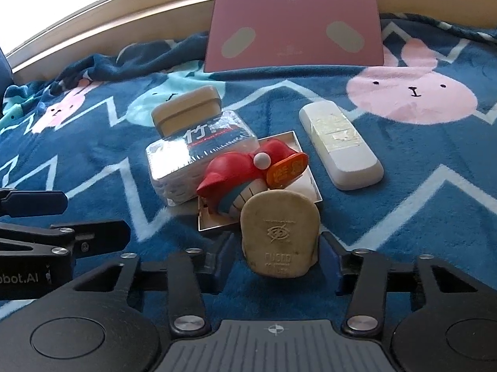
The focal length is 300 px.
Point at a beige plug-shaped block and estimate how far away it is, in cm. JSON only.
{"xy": [280, 234], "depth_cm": 15.8}
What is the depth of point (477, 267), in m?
0.143
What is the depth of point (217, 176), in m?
0.178
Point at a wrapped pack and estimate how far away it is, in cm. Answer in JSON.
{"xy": [201, 151], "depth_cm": 21.0}
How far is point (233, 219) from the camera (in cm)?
19.7
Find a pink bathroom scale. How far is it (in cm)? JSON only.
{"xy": [296, 9], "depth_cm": 39.2}
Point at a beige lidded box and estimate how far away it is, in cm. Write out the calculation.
Position in the image: (188, 110)
Opposite edges: (153, 124), (220, 97)
Span in pixels = sqrt((220 - 153)**2 + (124 - 97)**2) = 72 px
Real span ~ 6.2 cm
Distance from the camera = focal length * real span / span in pixels = 300 * 6.2 / 72 = 25.8 cm
